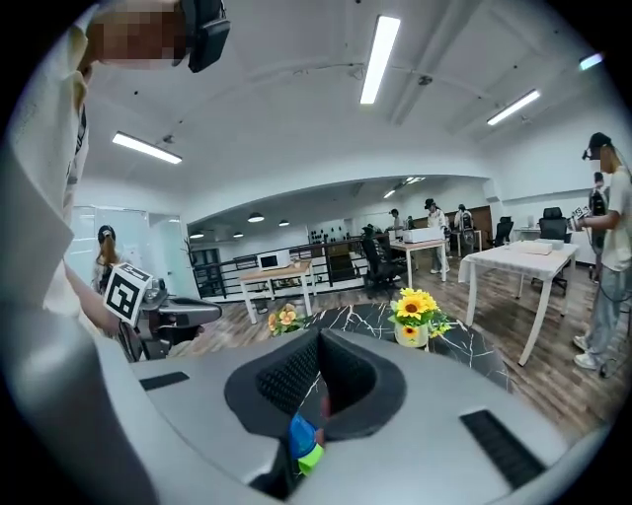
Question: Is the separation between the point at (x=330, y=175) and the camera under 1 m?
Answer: no

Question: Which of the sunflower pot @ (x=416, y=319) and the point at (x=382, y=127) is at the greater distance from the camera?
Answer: point at (x=382, y=127)

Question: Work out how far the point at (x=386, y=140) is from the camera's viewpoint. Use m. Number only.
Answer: 2.63

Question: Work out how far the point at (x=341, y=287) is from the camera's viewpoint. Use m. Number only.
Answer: 3.05

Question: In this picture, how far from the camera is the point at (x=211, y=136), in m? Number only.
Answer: 2.32

